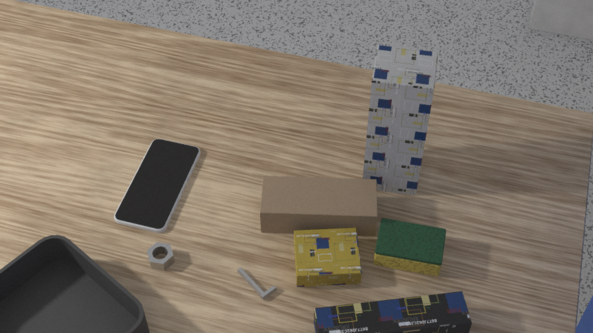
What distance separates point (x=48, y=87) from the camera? Approx. 1367 millimeters
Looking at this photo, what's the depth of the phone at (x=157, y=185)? Approx. 1230 millimeters
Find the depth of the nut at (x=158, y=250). Approx. 1160 millimeters
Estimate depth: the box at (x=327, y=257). Approx. 1130 millimeters
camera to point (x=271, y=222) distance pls Approx. 1169 millimeters
